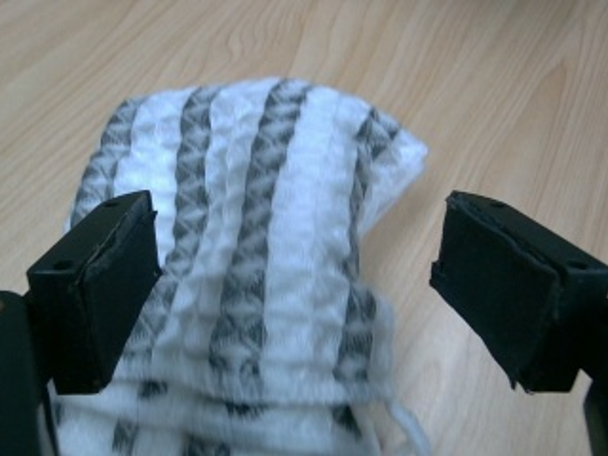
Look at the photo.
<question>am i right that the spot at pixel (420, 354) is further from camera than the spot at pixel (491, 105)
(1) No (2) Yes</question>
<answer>(1)</answer>
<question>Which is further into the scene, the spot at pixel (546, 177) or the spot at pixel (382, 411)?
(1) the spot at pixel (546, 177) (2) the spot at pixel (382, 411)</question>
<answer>(1)</answer>
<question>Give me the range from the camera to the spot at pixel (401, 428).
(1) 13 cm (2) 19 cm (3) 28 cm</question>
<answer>(1)</answer>
